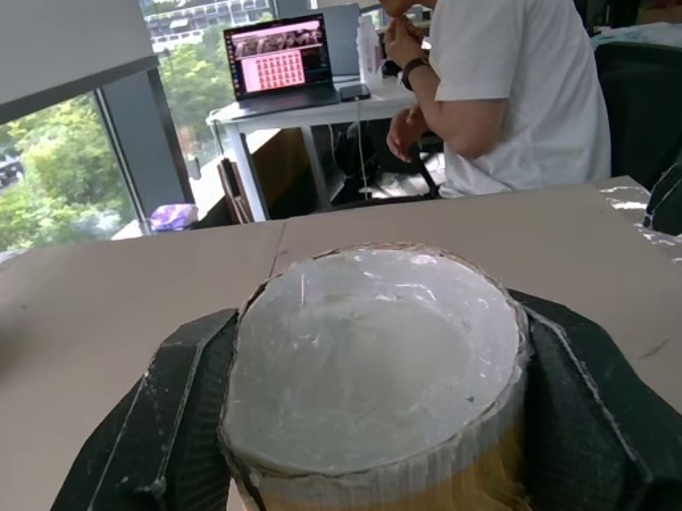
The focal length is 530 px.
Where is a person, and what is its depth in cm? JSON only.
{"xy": [489, 80], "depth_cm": 84.7}
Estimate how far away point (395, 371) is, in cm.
8.2
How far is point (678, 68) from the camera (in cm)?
89.6
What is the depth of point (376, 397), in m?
0.078
